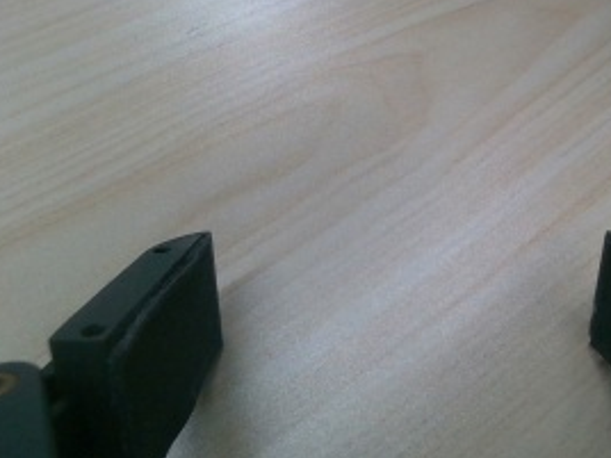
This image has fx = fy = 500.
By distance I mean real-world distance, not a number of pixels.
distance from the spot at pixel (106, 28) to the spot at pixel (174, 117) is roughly 4 centimeters
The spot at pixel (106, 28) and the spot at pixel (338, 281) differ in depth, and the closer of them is the spot at pixel (338, 281).
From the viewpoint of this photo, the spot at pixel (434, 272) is 11 centimeters away.
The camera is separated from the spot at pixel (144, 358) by 7 centimeters.
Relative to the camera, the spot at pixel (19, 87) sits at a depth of 14 centimeters.
